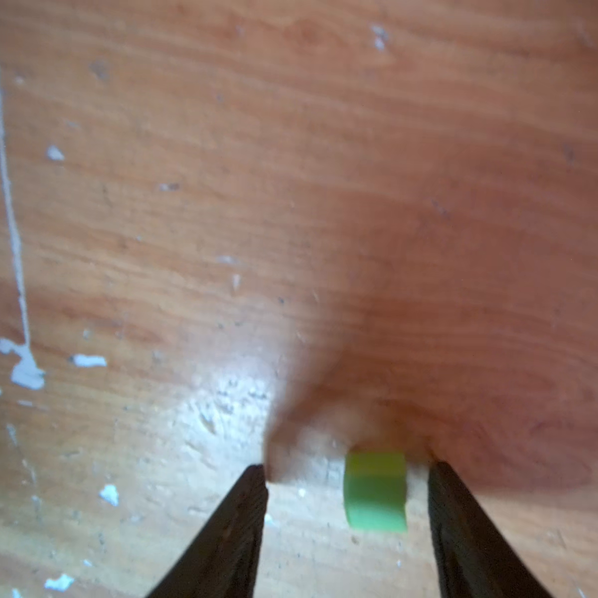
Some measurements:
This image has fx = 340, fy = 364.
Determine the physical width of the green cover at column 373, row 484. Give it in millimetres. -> It's about 17 mm across.
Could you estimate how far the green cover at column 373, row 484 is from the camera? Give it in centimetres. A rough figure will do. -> Looks like 9 cm.
